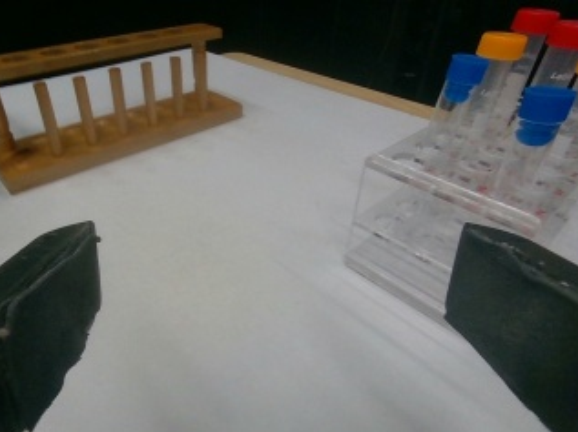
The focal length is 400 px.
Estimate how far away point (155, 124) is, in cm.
37.1
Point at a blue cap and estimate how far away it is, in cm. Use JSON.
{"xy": [467, 66], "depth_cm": 18.4}
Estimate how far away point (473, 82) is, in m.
0.187
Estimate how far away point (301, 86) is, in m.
0.512
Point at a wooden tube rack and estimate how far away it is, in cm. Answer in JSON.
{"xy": [39, 159], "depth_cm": 32.2}
